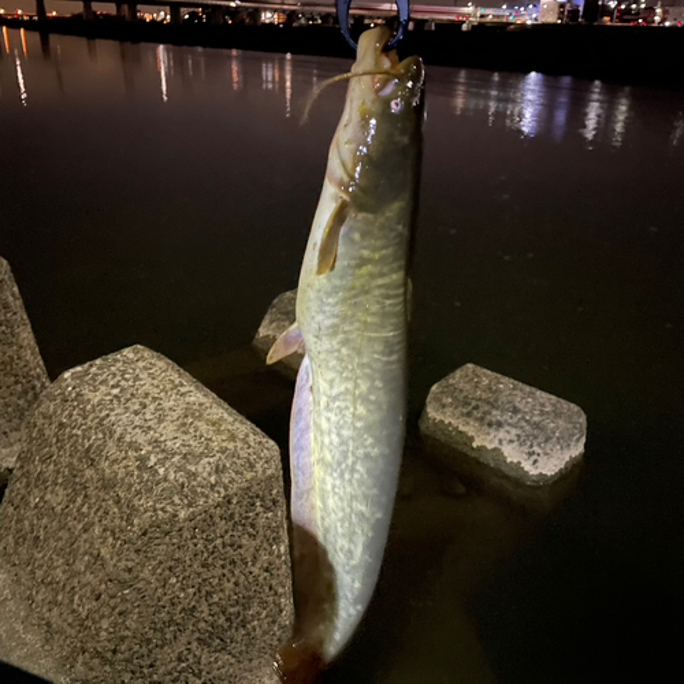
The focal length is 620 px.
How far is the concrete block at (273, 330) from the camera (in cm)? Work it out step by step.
Endpoints: (283, 292), (292, 379)
True size: about 18.5 cm
Apparent size = sqrt((292 - 283)^2 + (379 - 292)^2) = 87 px
Depth = focal length * true size / apparent size = 620 * 18.5 / 87 = 131.8 cm
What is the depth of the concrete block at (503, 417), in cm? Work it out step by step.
Endpoints: (428, 393), (582, 456)
True size: about 27.3 cm
Apparent size = sqrt((582 - 428)^2 + (456 - 393)^2) = 166 px
Depth = focal length * true size / apparent size = 620 * 27.3 / 166 = 102.0 cm
